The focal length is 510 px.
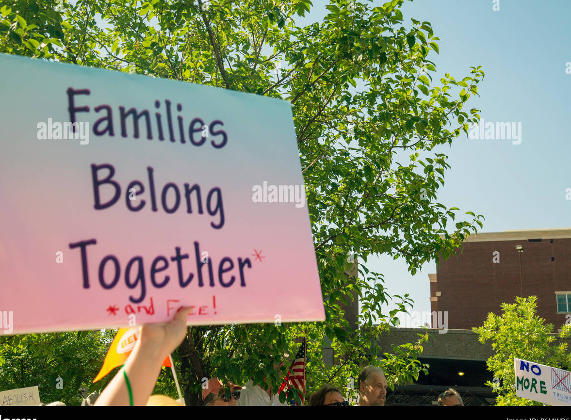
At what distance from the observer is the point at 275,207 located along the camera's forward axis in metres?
2.04

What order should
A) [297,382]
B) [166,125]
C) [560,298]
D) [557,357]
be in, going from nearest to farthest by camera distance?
[166,125] → [297,382] → [557,357] → [560,298]

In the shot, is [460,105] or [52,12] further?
[460,105]

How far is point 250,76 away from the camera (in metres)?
6.55

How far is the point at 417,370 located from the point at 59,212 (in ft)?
19.6

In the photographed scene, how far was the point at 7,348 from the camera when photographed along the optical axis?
25.4 feet

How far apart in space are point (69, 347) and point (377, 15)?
1510 cm

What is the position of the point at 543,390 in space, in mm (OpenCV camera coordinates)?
(4166, 2916, 8330)

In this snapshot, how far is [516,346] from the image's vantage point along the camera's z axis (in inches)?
888

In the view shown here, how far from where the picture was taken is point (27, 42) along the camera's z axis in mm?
4116

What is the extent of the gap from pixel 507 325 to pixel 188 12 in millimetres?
22107

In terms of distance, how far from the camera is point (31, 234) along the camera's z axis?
157 cm

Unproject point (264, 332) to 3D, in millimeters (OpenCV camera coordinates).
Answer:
(-198, 1160, 4849)

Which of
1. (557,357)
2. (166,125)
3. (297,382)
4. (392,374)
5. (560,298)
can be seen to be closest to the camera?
(166,125)

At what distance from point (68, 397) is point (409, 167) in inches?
432

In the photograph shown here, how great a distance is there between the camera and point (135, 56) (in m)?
6.47

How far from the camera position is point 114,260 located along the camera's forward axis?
1.67m

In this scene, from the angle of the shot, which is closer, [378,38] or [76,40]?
[378,38]

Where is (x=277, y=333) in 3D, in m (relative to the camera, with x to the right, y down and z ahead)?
(-0.07, 1.14, 4.73)

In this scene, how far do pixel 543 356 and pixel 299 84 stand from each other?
71.9ft

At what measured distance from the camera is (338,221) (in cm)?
615

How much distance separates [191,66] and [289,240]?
517 cm

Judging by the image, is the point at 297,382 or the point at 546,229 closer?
the point at 297,382
